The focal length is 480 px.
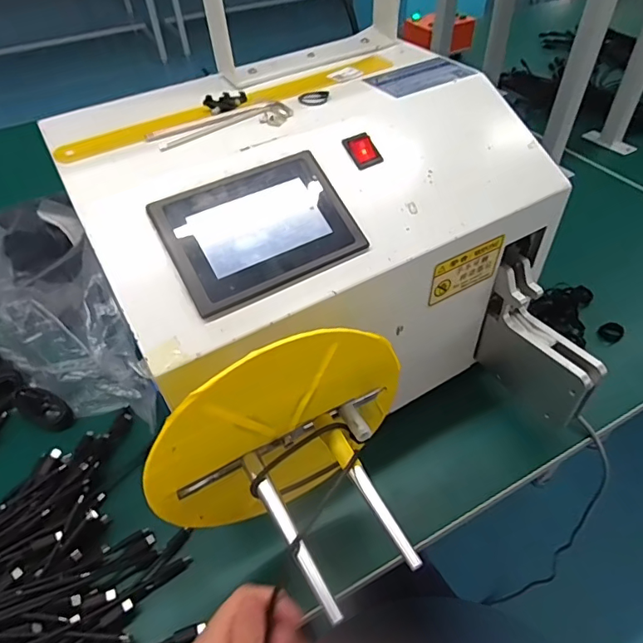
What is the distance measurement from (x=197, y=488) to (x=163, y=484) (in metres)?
0.032

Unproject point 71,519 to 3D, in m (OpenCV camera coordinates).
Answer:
(-0.228, 0.181, 0.434)

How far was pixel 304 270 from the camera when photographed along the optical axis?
353 millimetres

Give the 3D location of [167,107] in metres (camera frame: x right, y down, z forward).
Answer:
(-0.141, -0.195, 0.434)

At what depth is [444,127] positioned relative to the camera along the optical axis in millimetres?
425

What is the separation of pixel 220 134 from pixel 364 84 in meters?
0.157

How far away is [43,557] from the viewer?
1.383ft

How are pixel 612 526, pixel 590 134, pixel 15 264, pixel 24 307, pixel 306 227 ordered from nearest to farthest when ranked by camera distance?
pixel 306 227
pixel 24 307
pixel 15 264
pixel 590 134
pixel 612 526

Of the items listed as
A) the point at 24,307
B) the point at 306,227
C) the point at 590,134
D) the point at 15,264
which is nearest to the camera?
the point at 306,227

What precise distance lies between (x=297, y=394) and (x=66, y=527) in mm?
276

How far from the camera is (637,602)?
1242 mm

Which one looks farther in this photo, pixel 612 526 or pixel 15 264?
pixel 612 526

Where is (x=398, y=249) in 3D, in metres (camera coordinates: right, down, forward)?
(0.061, -0.057, 0.375)

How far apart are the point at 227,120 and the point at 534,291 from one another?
1.067ft

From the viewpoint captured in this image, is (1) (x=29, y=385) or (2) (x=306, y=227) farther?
(1) (x=29, y=385)

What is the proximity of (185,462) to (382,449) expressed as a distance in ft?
1.407

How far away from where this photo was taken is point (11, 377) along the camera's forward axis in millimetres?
570

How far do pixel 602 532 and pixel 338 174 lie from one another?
136.5cm

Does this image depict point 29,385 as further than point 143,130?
Yes

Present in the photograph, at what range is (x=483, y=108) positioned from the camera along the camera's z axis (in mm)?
446

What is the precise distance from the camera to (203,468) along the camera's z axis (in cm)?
32.1

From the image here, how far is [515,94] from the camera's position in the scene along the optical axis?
106.3 cm

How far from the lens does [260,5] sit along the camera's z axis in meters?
0.809
